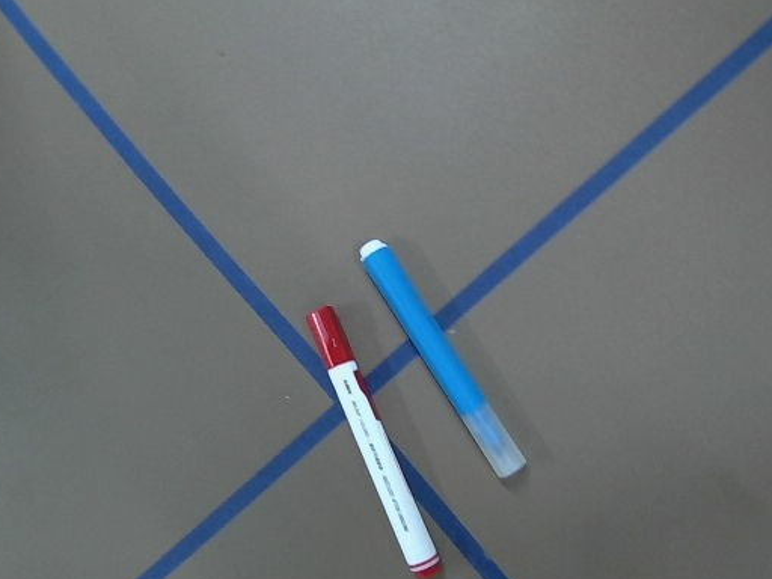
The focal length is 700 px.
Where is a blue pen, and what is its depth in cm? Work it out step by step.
Position in the image: (382, 264)
Opposite edges: (368, 243), (514, 472)
Size in the image = √((514 − 368)² + (472 − 243)²) = 272 px
Physical size ≈ 13.1 cm
Distance from the camera = focal length × physical size ÷ size in the image = 700 × 13.1 ÷ 272 = 33.7 cm
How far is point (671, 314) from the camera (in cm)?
32.5
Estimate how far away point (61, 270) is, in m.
0.395
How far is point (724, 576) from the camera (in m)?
0.320
